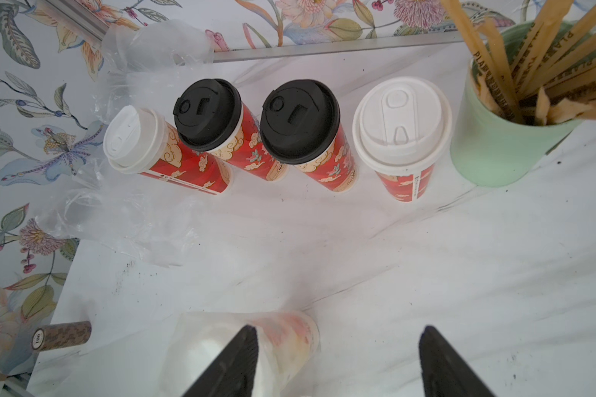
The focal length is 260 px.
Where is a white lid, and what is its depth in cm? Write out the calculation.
Position in the image: (135, 138)
Edges: (120, 171), (147, 109)
Span in pixels = sqrt((147 - 120)**2 + (171 - 109)**2) = 68 px
Physical span ~ 8.4 cm
Depth = focal length * physical span / span in pixels = 260 * 8.4 / 68 = 32.1 cm
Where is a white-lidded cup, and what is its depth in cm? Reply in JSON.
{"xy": [402, 121], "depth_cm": 21.8}
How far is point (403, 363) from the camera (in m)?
0.33
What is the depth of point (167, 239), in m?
0.50
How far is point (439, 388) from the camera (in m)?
0.08
